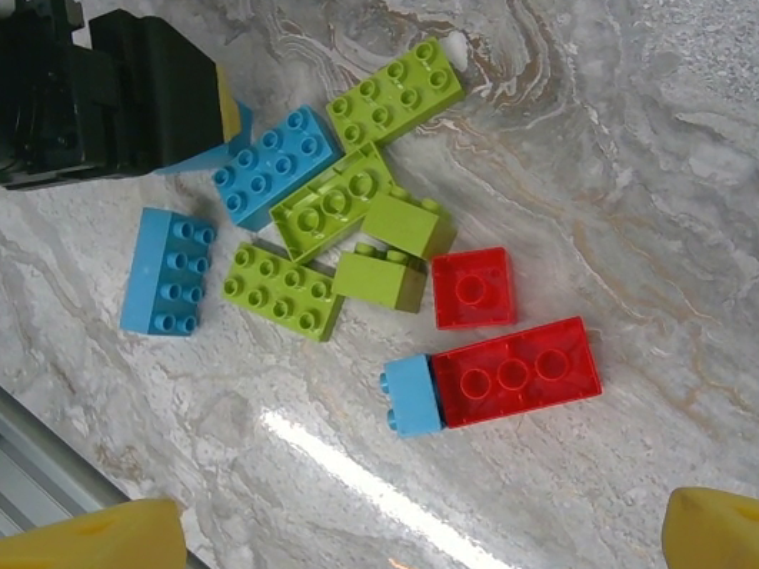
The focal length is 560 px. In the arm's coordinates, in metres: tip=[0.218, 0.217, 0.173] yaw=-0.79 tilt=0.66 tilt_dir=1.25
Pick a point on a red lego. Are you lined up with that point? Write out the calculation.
Red lego: at (536, 368)
Where the gripper would land, going straight down: (540, 434)
Error right in the image ≈ 0.003 m
Error up in the image ≈ 0.028 m
Image right, in the arm's axes = (cos(yaw), sin(yaw)) = (cos(-0.79), sin(-0.79)) = (0.704, -0.710)
Image up, in the arm's axes = (-sin(yaw), cos(yaw)) = (0.710, 0.704)
Move = error right × image right + error up × image up = 0.003 × (0.704, -0.710) + 0.028 × (0.710, 0.704) = (0.022, 0.018) m
New position = tip + move = (0.218, 0.217) + (0.022, 0.018) = (0.240, 0.235) m
Length of the move = √(0.022² + 0.018²) = 0.028 m
Lined up (within 0.02 m)? 0.028 ≥ 0.02, so no
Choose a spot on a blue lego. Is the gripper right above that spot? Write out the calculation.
Blue lego: at (165, 292)
Where the gripper would land, going straight down: (540, 434)
Error right in the image ≈ -0.178 m
Error up in the image ≈ 0.071 m
Image right, in the arm's axes = (cos(yaw), sin(yaw)) = (cos(-0.79), sin(-0.79)) = (0.704, -0.710)
Image up, in the arm's axes = (-sin(yaw), cos(yaw)) = (0.710, 0.704)
Move = error right × image right + error up × image up = -0.178 × (0.704, -0.710) + 0.071 × (0.710, 0.704) = (-0.075, 0.176) m
New position = tip + move = (0.218, 0.217) + (-0.075, 0.176) = (0.143, 0.393) m
Length of the move = √((-0.075)² + 0.176²) = 0.191 m
Lined up (within 0.02 m)? 0.191 ≥ 0.02, so no
